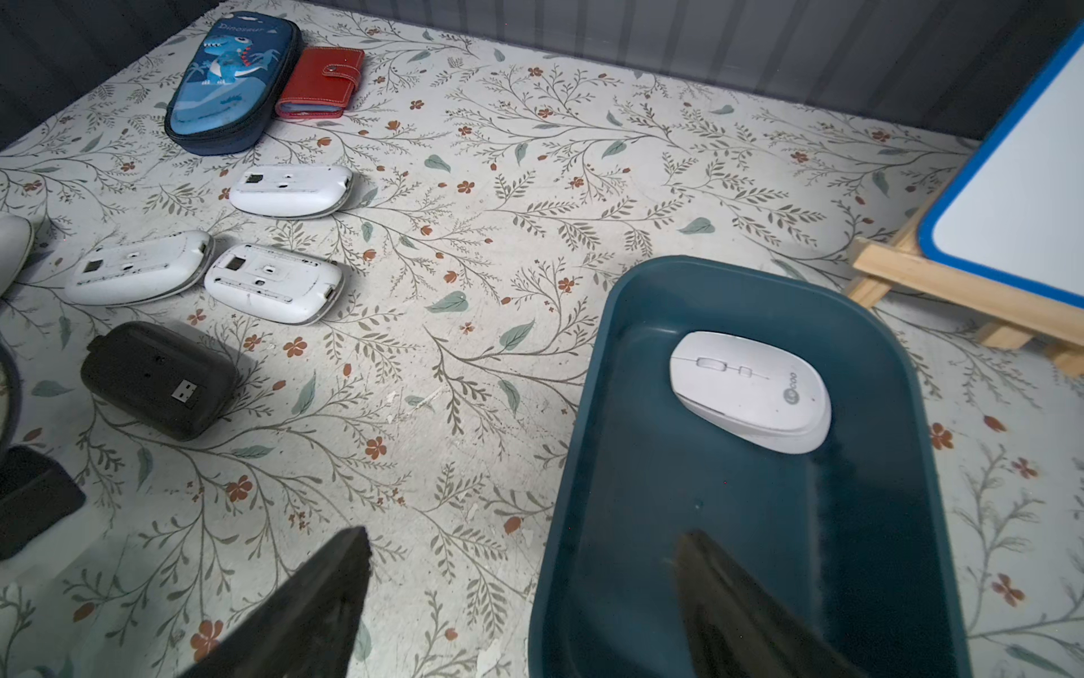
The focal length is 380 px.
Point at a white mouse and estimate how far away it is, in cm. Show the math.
Location: (747, 385)
Endpoints: (733, 433), (768, 345)
Size in pixels = √((768 − 733)² + (433 − 345)²) = 95 px
Physical size ≈ 5.8 cm
Distance = focal length × physical size / size in pixels = 380 × 5.8 / 95 = 23.2 cm
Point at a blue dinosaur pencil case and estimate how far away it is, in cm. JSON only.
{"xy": [220, 109], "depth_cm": 38.0}
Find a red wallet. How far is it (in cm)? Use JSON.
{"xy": [325, 78], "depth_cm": 43.1}
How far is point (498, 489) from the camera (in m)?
0.24
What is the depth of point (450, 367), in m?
0.28
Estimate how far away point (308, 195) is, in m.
0.33
